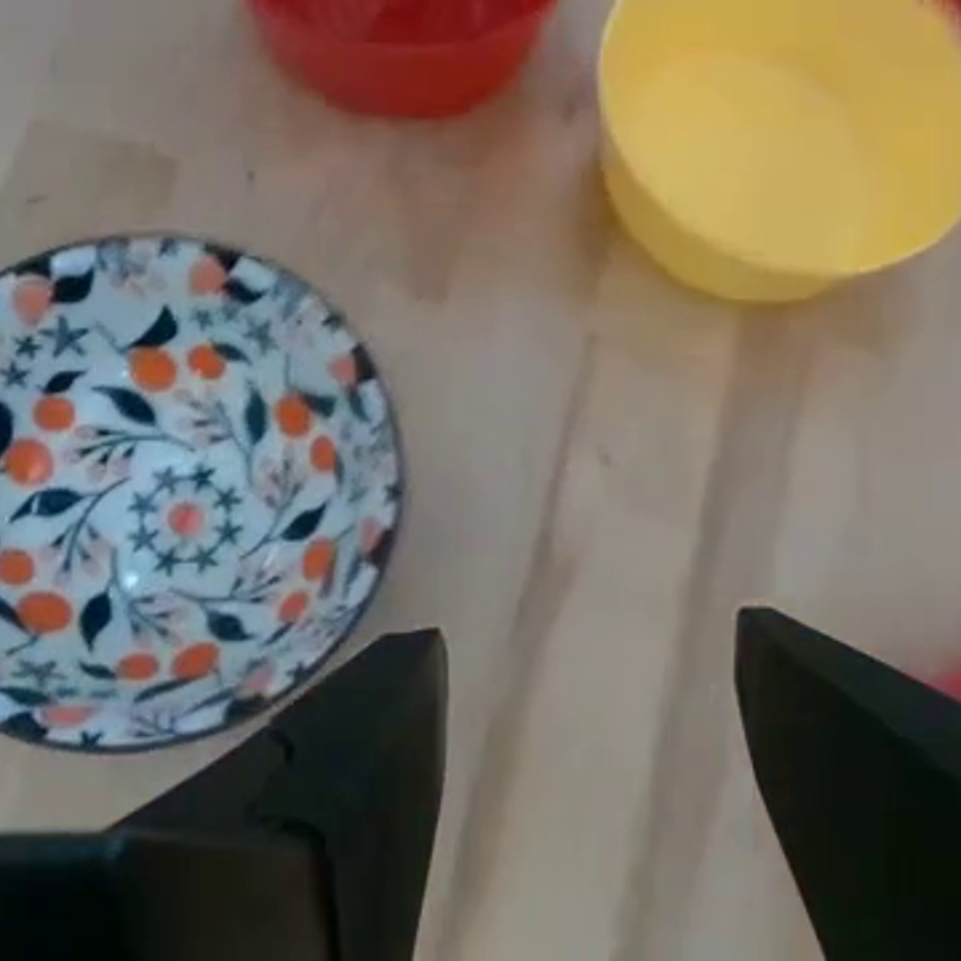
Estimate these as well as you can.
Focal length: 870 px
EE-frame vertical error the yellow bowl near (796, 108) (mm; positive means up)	77
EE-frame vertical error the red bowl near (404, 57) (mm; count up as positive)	88
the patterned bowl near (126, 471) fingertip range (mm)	170
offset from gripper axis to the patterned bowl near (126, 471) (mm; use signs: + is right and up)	-113, -20
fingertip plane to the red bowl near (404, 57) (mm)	180
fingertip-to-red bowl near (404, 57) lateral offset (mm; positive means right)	-40
